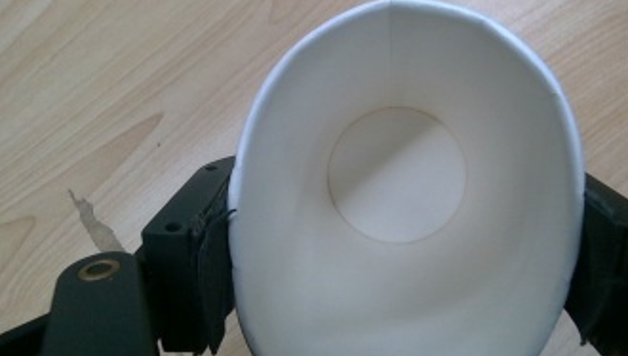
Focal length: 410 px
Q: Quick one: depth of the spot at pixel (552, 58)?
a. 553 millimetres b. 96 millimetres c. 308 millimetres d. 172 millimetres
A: d
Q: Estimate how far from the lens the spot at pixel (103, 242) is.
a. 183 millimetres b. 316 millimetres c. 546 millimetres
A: a
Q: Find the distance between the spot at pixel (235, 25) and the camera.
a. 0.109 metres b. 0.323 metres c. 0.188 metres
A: c
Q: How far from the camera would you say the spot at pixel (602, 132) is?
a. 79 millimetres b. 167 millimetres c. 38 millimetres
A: b
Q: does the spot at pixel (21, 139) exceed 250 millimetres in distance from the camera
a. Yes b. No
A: b
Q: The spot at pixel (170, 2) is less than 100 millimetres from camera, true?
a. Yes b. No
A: b
